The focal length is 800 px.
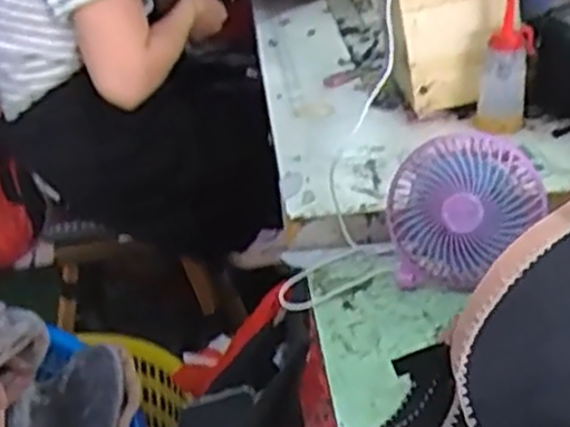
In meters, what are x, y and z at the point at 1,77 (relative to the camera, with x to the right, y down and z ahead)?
(-0.379, -0.182, 1.084)

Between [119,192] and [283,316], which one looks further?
[119,192]

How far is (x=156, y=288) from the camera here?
1.55 meters

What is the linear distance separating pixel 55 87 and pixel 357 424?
0.69 meters

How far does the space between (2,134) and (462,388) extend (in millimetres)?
867

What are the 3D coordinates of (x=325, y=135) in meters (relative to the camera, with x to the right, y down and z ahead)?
(0.044, -0.085, 0.881)

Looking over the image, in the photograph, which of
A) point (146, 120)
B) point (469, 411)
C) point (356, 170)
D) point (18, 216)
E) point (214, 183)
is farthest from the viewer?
point (18, 216)

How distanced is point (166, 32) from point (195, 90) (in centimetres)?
9.5

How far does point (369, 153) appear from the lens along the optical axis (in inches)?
33.58

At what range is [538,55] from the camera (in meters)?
0.90

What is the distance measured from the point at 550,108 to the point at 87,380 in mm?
589

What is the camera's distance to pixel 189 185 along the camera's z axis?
1200 mm

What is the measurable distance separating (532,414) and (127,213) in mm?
848

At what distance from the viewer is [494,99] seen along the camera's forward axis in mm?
888

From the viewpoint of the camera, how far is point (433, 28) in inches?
35.04

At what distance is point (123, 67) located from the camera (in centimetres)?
103.0

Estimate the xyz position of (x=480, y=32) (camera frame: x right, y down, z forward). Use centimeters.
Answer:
(21.2, -19.7, 87.3)

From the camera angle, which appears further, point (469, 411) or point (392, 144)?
point (392, 144)

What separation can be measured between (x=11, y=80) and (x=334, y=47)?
17.14 inches

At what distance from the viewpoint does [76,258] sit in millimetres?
1274

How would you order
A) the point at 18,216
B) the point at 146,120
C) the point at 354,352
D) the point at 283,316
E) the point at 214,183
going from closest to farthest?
1. the point at 354,352
2. the point at 283,316
3. the point at 146,120
4. the point at 214,183
5. the point at 18,216

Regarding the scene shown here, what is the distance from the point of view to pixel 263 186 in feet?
4.16

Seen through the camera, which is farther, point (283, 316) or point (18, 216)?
point (18, 216)
